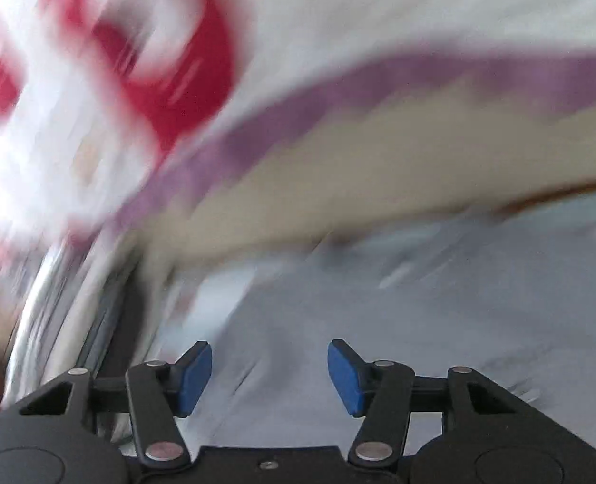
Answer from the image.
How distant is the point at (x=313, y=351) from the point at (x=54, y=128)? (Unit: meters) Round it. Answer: approx. 0.42 m
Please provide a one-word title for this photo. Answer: Fabrics
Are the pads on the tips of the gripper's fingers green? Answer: No, they are blue.
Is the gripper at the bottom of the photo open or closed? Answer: It is open.
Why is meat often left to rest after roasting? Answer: Resting helps the meat retain its juices when it is carved.
